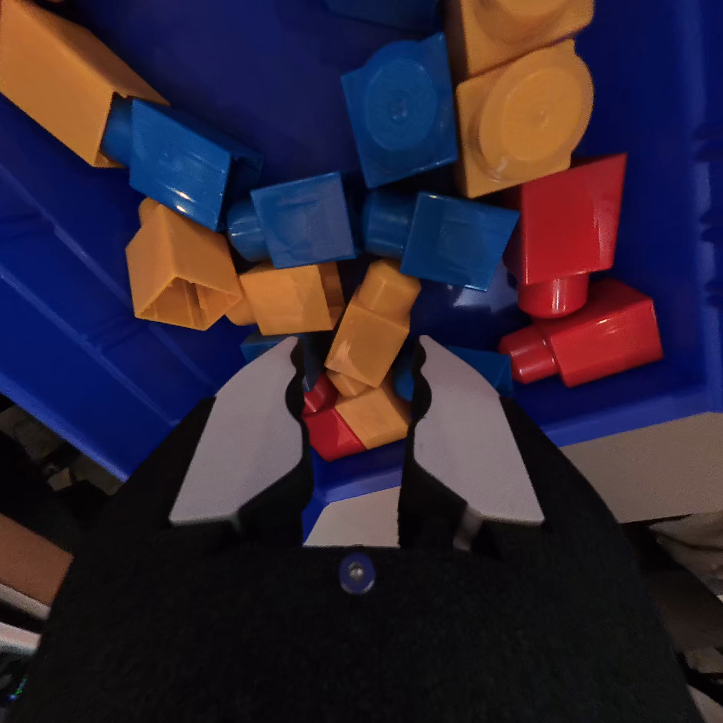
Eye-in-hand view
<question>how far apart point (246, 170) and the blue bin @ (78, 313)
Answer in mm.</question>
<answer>88 mm.</answer>
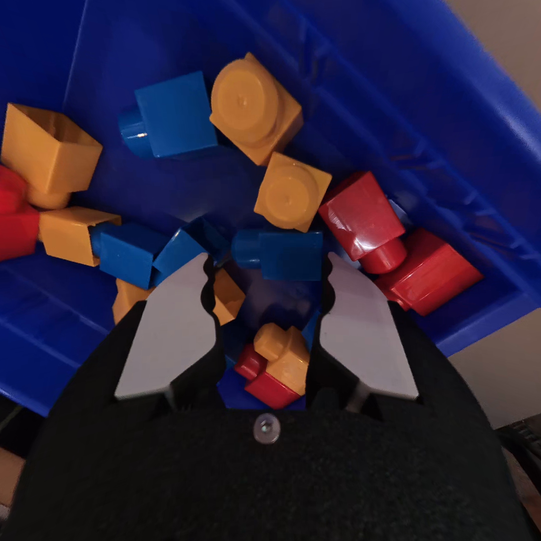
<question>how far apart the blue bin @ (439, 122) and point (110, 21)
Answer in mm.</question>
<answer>182 mm.</answer>
